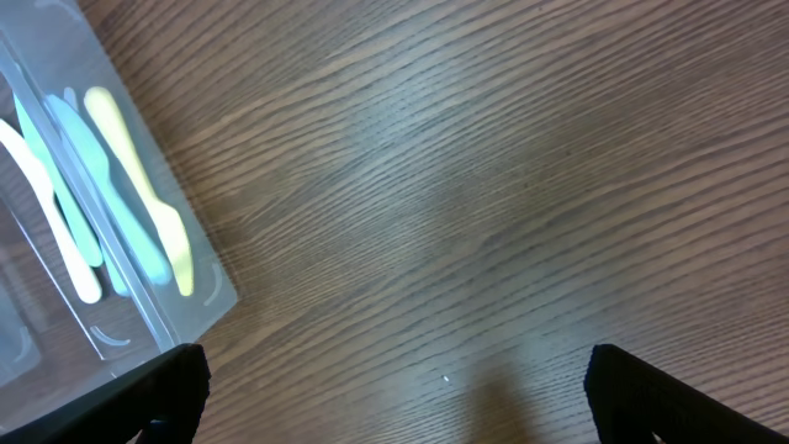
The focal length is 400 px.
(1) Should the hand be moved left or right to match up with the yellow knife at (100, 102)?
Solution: left
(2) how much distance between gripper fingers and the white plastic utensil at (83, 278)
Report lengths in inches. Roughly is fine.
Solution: about 14 in
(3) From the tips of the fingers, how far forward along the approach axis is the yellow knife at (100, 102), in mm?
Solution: about 240 mm
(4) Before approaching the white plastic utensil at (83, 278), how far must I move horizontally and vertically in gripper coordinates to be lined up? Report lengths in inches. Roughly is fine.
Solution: left: 11 in; down: 5 in
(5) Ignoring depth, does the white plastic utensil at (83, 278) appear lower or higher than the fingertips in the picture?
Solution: higher
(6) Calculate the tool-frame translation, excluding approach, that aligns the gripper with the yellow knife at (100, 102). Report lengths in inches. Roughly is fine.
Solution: left: 9 in; up: 1 in
